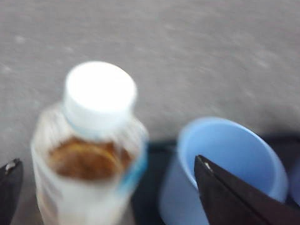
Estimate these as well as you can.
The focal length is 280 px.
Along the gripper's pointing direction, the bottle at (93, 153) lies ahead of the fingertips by 11 mm.
